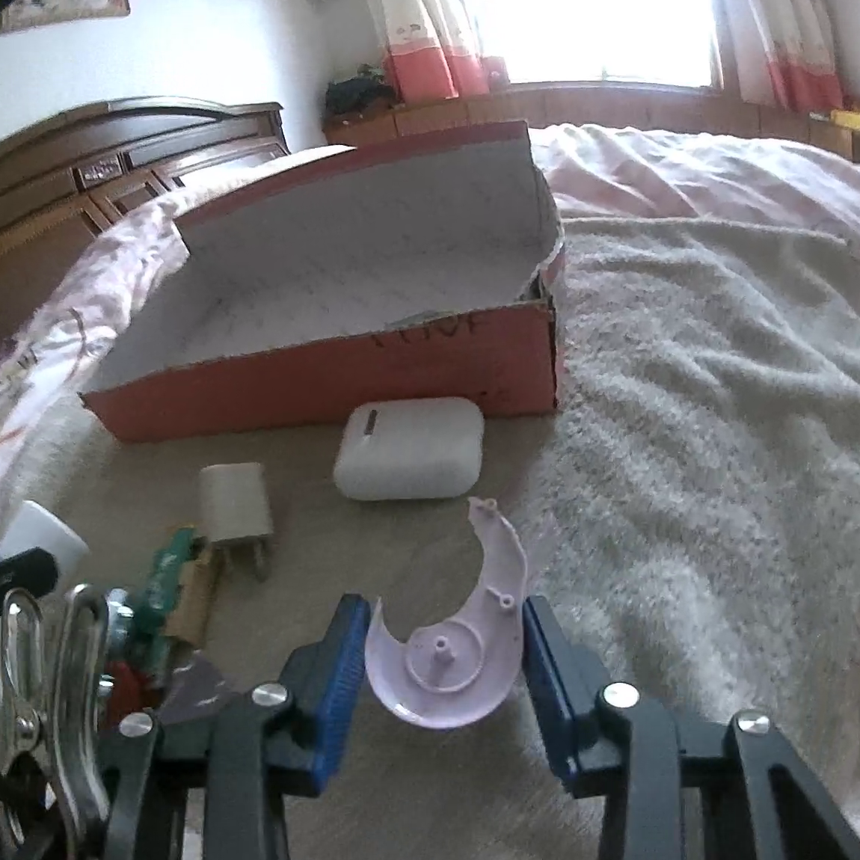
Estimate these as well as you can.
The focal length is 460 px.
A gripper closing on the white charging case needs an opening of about 5 centimetres.
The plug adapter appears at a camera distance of 16 centimetres.
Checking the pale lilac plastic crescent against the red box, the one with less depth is the pale lilac plastic crescent.
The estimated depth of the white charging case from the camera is 16 centimetres.
